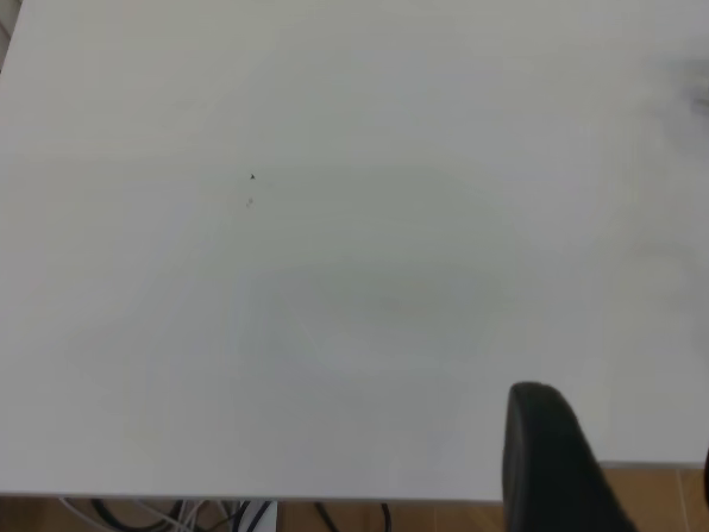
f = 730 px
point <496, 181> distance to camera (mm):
544
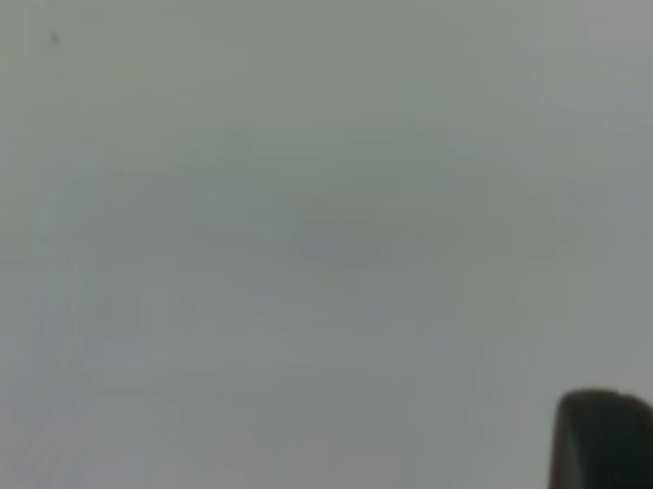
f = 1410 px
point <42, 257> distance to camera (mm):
500
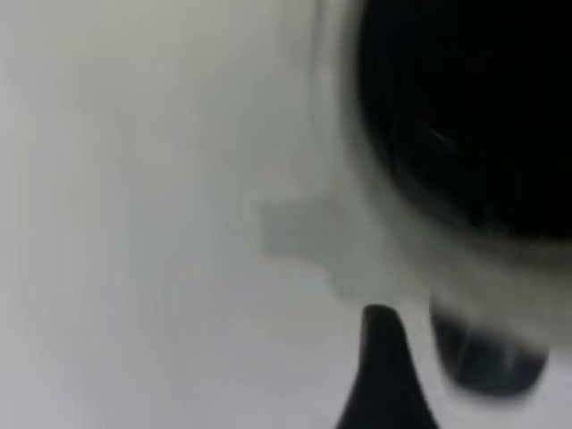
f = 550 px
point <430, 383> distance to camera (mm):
221
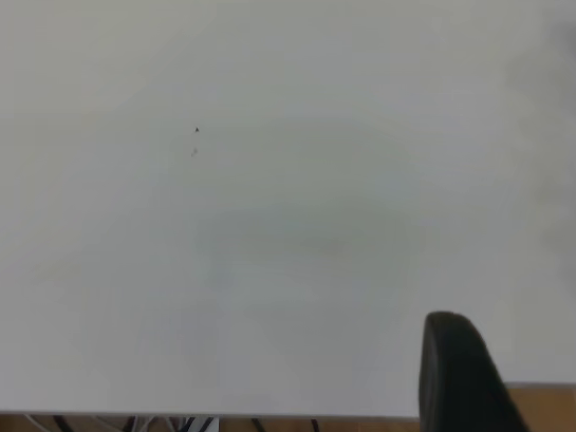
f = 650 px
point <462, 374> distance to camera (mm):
98
